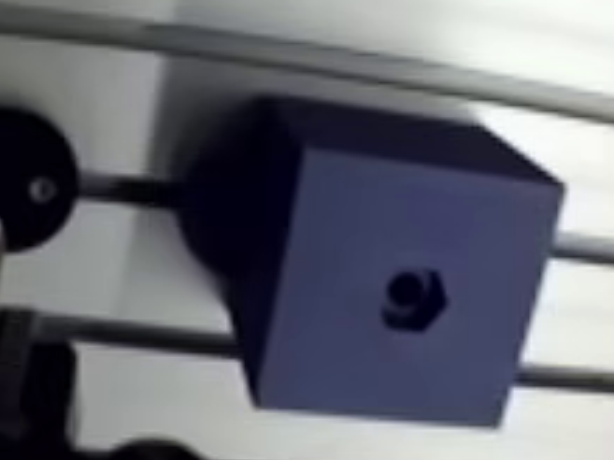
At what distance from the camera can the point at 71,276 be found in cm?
34.4

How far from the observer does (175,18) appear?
32.4 centimetres

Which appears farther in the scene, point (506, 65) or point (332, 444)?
point (332, 444)

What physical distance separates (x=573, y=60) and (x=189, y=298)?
151 millimetres

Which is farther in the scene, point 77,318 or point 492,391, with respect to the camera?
point 77,318

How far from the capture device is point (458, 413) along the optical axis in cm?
30.5

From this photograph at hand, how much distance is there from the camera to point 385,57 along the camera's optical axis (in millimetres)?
341

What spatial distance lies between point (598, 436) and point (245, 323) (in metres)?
0.166

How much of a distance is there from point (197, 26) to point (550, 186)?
0.118 metres

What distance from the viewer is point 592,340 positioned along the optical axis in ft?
1.268

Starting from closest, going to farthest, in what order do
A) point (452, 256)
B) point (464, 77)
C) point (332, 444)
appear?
point (452, 256) < point (464, 77) < point (332, 444)

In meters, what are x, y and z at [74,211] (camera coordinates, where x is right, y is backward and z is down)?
(-0.074, -0.337, -0.006)

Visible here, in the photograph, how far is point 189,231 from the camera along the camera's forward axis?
337 millimetres

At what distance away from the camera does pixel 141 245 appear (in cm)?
34.6

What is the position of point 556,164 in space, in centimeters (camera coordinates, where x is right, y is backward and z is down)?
(8.6, -36.1, -2.2)

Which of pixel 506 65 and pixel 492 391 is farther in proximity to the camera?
pixel 506 65

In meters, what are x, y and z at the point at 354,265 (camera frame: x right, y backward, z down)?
(0.013, -0.284, 0.009)

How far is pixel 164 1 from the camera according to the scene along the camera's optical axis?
1.054 feet

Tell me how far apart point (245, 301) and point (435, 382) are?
0.204 feet

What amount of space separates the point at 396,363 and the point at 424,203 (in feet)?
0.151

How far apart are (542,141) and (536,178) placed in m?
0.071

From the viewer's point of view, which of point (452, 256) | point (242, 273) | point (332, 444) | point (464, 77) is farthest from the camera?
point (332, 444)

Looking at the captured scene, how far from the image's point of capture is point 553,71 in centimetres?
35.0
